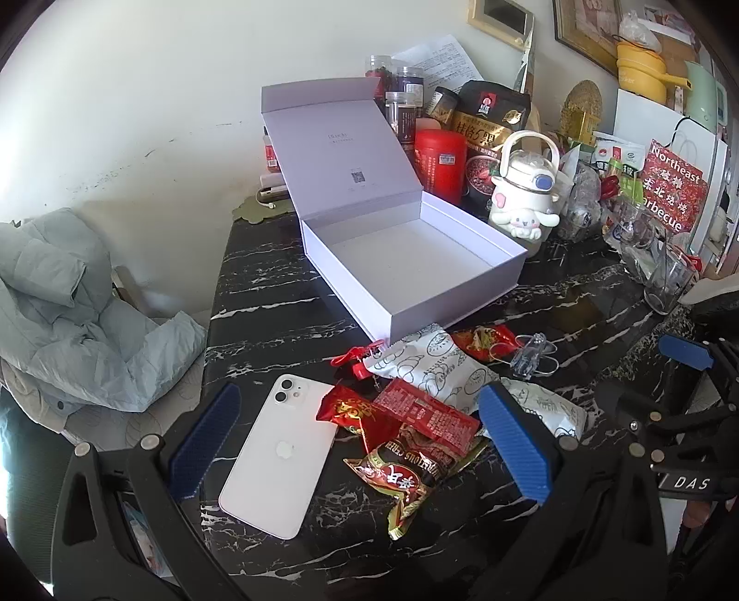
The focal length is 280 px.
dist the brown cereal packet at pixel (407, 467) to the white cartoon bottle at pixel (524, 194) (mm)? 362 millimetres
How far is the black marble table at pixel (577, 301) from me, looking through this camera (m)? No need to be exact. 0.33 metres
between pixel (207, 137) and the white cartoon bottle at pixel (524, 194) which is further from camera Pixel (207, 137)
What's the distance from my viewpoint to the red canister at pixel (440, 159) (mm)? 449 millimetres
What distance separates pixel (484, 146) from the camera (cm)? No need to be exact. 46 centimetres
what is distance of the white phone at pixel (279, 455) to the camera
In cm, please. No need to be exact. 20 centimetres
